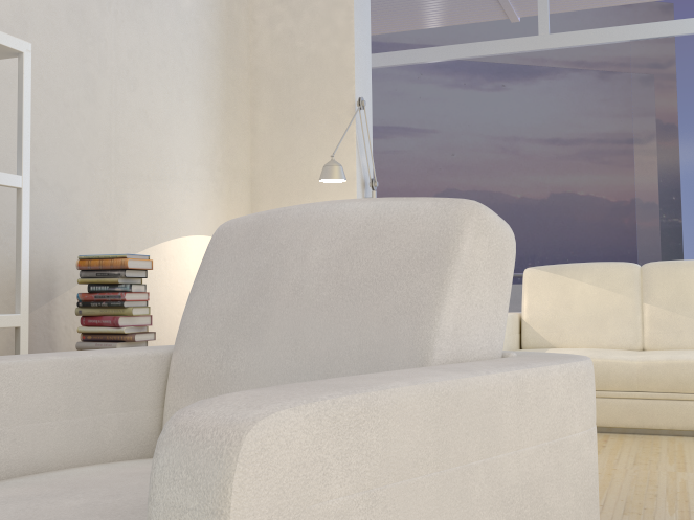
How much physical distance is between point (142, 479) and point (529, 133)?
1268 cm

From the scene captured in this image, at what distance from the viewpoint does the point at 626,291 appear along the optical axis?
17.1 feet

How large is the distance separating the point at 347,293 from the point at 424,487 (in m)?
0.50

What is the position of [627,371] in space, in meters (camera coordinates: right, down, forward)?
(1.35, 0.54, 4.60)

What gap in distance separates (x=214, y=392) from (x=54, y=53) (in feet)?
9.03

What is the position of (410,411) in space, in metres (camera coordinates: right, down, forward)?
(0.08, 0.18, 1.12)

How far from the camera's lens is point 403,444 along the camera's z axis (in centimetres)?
110

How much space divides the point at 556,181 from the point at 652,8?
3.61 metres

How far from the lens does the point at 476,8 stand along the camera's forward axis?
30.2 feet

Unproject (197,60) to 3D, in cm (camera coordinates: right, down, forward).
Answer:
(-86, -115, 525)

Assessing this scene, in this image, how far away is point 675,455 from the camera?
4015 mm

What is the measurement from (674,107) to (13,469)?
7006 mm

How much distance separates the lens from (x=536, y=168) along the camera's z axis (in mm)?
13604

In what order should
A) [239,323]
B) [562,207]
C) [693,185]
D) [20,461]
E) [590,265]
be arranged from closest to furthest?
1. [20,461]
2. [239,323]
3. [590,265]
4. [693,185]
5. [562,207]

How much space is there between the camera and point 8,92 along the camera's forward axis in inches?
145

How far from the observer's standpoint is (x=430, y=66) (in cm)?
1306

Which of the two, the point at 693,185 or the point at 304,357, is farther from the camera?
the point at 693,185

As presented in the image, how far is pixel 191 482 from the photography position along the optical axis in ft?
3.03

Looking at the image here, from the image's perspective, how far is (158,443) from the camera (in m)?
0.97

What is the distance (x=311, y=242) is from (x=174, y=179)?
11.2ft

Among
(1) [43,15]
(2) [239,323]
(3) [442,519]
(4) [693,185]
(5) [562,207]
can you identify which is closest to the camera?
(3) [442,519]

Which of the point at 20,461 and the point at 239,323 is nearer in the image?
the point at 20,461

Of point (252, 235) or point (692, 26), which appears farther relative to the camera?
point (692, 26)
